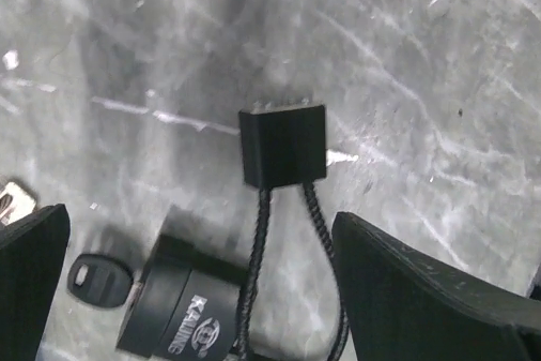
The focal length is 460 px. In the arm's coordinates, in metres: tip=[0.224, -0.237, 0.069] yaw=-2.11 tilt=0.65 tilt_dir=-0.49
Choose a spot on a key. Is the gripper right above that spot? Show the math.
Key: at (98, 284)
Where the gripper would land: (210, 172)
Offset right in the image ≈ -0.048 m
Offset up in the image ≈ -0.048 m
Image right, in the arm's axes = (cos(yaw), sin(yaw)) = (cos(-2.11), sin(-2.11)) = (-0.513, -0.858)
Image up, in the arm's axes = (-sin(yaw), cos(yaw)) = (0.858, -0.513)
Move = offset right × image right + offset up × image up = -0.048 × (-0.513, -0.858) + (-0.048) × (0.858, -0.513) = (-0.017, 0.066) m
Goal = tip + move = (0.224, -0.237) + (-0.017, 0.066) = (0.207, -0.171) m
Distance to move = √((-0.017)² + 0.066²) = 0.068 m
Lined up (within 0.02 m)? 0.068 ≥ 0.02, so no
